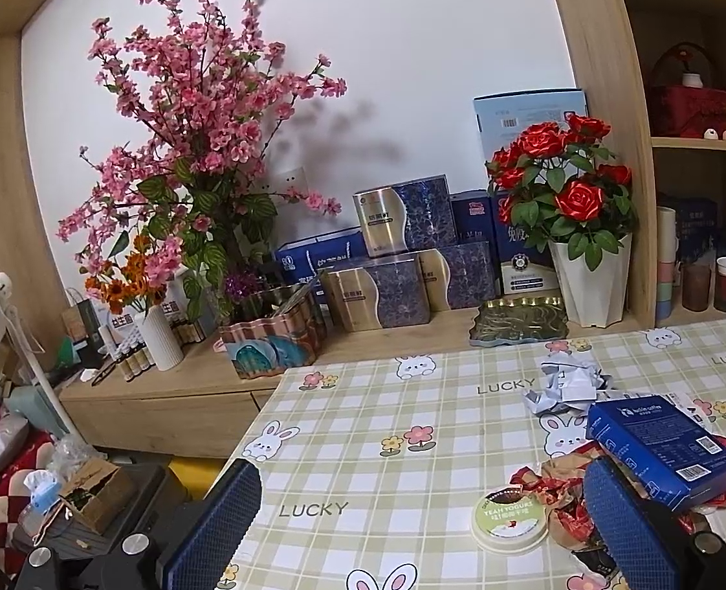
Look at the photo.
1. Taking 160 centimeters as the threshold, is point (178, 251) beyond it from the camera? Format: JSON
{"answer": false}
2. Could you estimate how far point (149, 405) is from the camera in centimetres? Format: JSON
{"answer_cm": 104.2}
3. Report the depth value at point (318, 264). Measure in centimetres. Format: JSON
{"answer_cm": 107.4}
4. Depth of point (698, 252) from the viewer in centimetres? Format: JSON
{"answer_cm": 77.2}
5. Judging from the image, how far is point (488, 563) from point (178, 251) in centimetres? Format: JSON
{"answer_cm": 75.6}
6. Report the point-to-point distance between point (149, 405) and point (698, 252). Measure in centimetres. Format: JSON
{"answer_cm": 160.7}
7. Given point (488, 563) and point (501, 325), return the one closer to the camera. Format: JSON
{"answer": "point (488, 563)"}
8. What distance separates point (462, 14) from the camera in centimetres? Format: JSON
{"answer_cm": 82.2}
